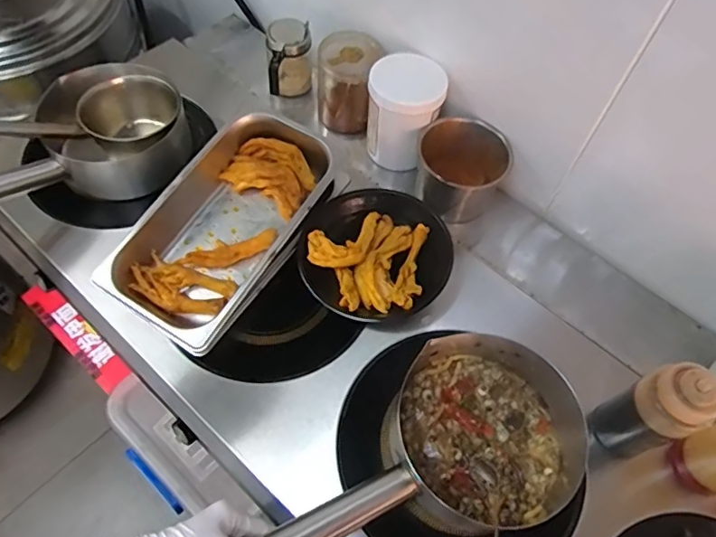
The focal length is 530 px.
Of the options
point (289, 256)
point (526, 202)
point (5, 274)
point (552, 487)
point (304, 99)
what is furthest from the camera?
point (5, 274)

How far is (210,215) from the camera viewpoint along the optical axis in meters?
0.750

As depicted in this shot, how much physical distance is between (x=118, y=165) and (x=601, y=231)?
0.716 metres

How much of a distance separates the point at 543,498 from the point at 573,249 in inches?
15.11

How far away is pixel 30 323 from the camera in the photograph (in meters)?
1.273

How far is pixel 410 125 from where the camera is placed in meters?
0.772

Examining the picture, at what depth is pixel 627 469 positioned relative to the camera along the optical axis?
2.424ft

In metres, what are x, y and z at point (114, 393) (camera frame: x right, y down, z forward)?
(-0.407, 0.209, 0.885)

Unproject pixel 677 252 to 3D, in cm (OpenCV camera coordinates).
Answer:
(46.0, -2.3, 75.3)

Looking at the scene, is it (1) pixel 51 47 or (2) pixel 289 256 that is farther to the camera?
(1) pixel 51 47

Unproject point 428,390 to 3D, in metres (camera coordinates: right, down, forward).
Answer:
(0.087, 0.150, 0.644)

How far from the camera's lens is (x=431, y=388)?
2.123 feet

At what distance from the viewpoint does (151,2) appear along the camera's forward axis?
4.013ft

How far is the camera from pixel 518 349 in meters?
0.626

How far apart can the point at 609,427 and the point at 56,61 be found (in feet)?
3.468

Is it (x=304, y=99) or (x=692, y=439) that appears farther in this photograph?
(x=304, y=99)

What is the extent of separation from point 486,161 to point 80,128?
0.599 m

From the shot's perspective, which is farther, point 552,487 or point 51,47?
point 51,47

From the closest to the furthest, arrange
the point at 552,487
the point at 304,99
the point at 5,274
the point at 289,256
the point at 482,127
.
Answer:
the point at 552,487, the point at 289,256, the point at 482,127, the point at 304,99, the point at 5,274

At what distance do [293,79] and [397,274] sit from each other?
0.419m

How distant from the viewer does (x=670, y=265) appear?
757mm

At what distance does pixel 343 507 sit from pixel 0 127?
0.650 metres

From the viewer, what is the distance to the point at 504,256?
2.822 feet
